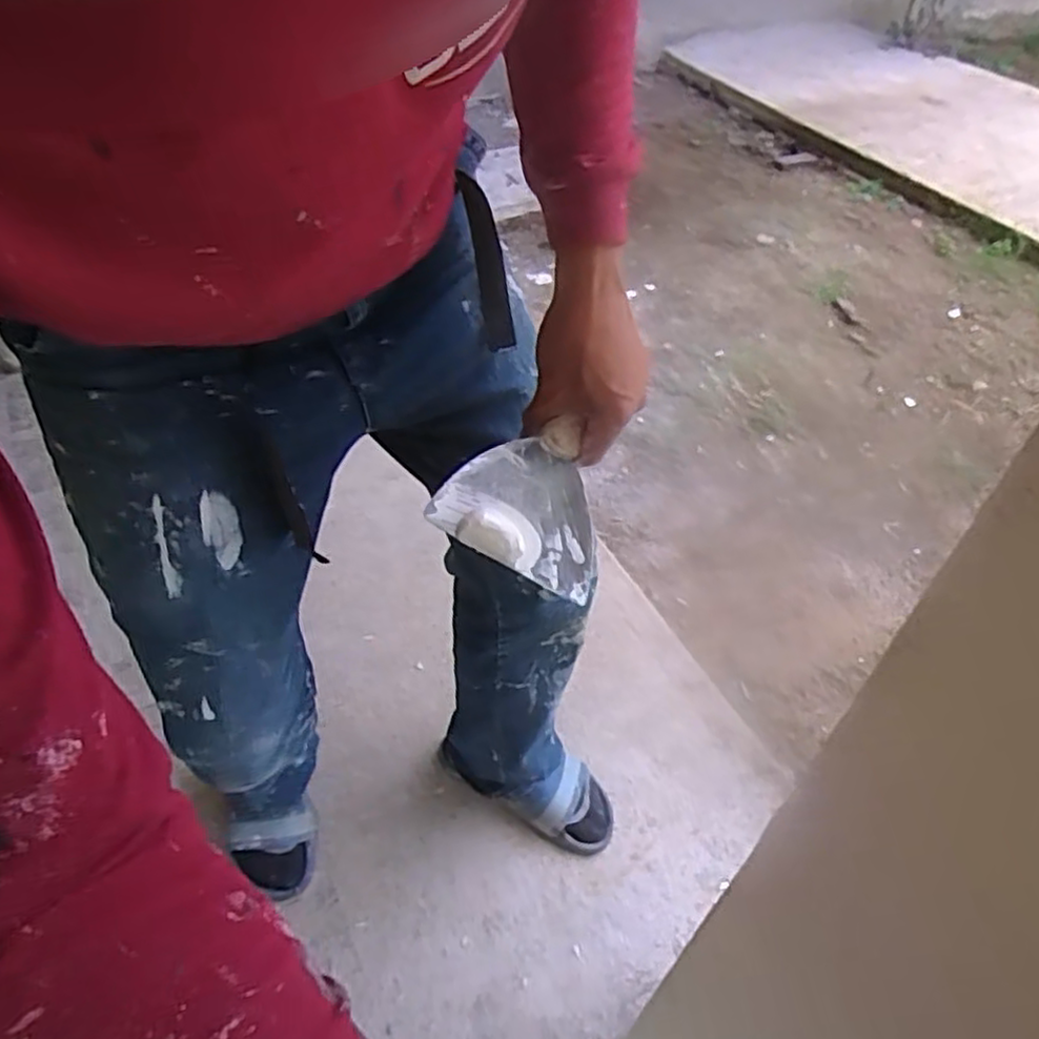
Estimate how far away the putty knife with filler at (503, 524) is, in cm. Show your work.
Endpoints: (427, 504), (592, 593)
Actual span ≈ 13.8 cm
Span in the image = √((592 - 427)² + (593 - 504)²) = 187 px
Focal length ≈ 740 px
Distance = focal length · actual span / span in the image = 740 · 13.8 / 187 = 54.6 cm
